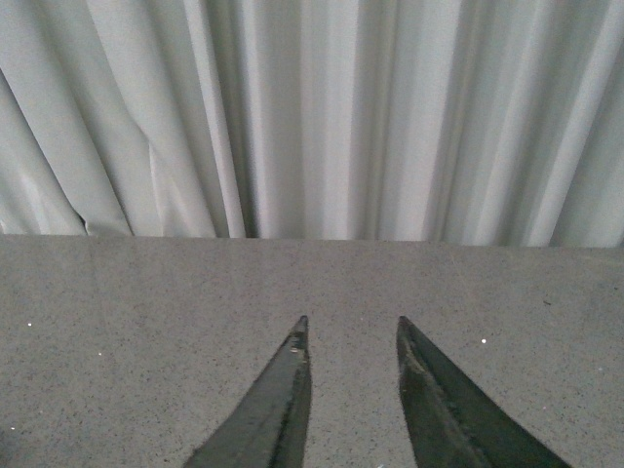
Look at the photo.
pixel (486,433) camera distance (centimeters) = 6.3
pixel (367,120) camera distance (centimeters) = 60.6
pixel (90,129) camera distance (centimeters) = 62.6
pixel (487,195) camera distance (centimeters) = 64.5
pixel (386,180) camera distance (centimeters) = 67.7
